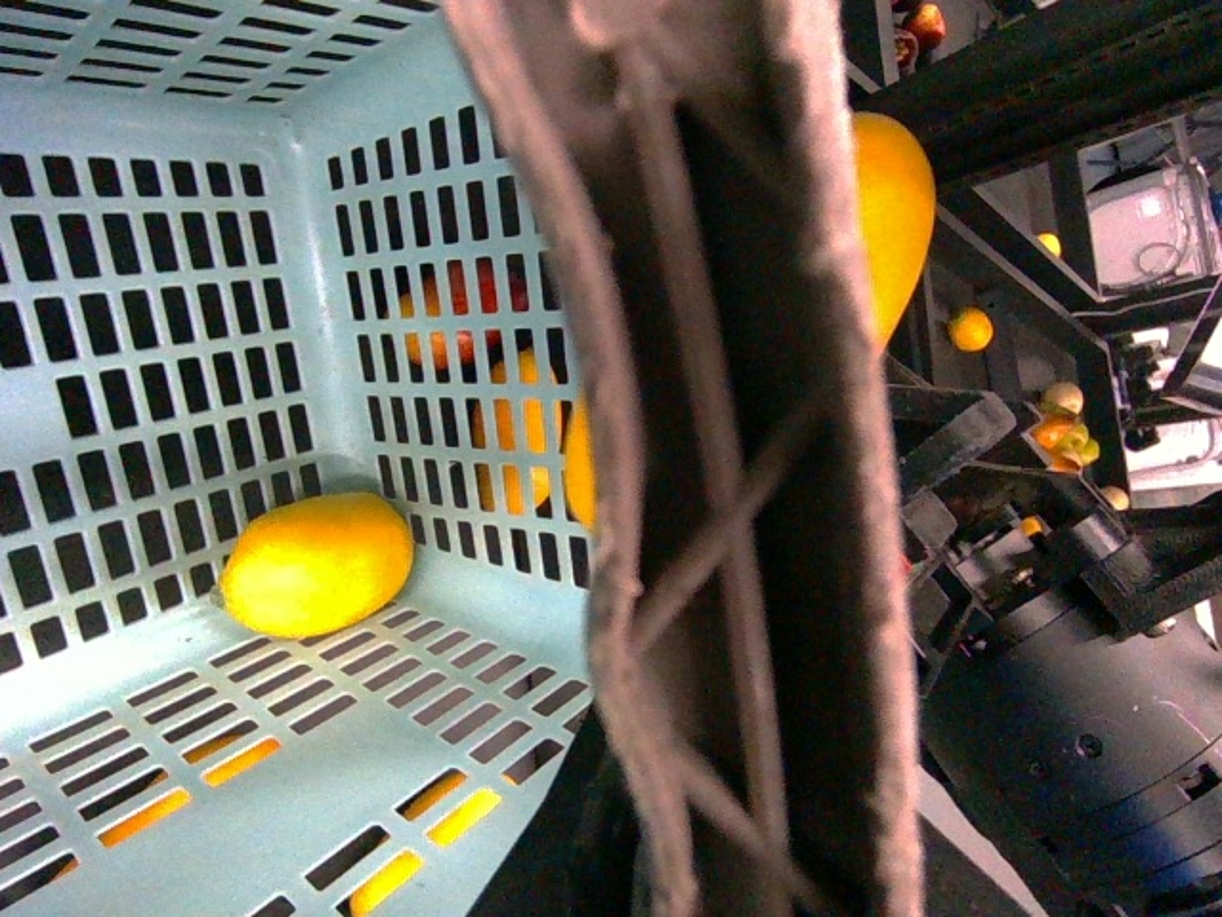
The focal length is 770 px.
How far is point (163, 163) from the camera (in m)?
0.274
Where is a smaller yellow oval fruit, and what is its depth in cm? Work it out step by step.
Location: (316, 564)
Edges: (222, 594), (412, 537)
Span in the image = √((412 - 222)² + (594 - 537)²) = 198 px
True span ≈ 7.6 cm
Distance = focal length · true span / span in the image = 770 · 7.6 / 198 = 29.6 cm
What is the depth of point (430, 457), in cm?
32.1
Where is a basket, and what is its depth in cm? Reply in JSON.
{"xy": [235, 176], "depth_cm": 29.5}
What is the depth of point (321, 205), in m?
0.309
